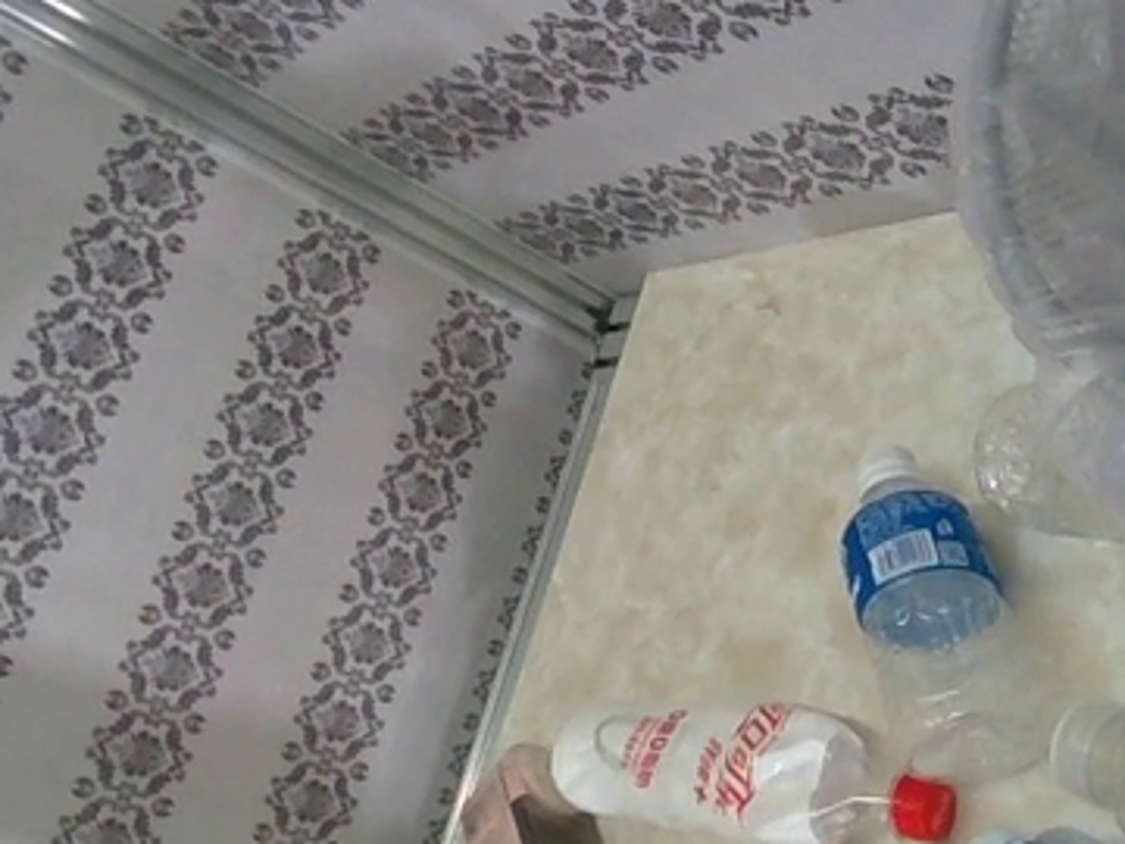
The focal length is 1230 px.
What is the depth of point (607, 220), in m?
0.85
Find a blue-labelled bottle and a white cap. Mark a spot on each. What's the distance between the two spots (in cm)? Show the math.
Blue-labelled bottle: pixel (964, 701), depth ≈ 52.2 cm
White cap: pixel (889, 461), depth ≈ 59.9 cm
Offset in the image plane ≈ 10.3 cm
Depth offset = 59.9 − 52.2 = 7.7 cm
Straight-line distance = √(offset in the image plane² + depth offset²) = √(10.3² + 7.7²) = 12.9 cm
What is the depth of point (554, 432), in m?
0.99
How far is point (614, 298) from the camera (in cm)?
97.9
